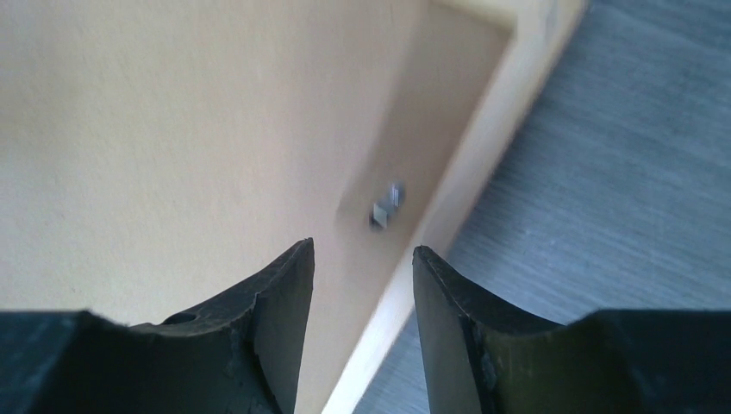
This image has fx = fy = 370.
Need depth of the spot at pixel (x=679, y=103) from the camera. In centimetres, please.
Around 12.7 cm
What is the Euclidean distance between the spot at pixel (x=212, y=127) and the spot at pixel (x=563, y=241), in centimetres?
Around 17.5 cm
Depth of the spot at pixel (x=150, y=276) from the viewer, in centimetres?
Around 23.9 cm
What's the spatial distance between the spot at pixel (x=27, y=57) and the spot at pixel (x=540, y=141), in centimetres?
Around 29.1 cm
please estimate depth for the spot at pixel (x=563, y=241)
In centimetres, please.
Around 15.4 cm
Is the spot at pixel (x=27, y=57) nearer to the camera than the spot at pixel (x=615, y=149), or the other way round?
The spot at pixel (x=615, y=149)
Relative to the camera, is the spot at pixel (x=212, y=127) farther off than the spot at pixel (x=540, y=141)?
Yes
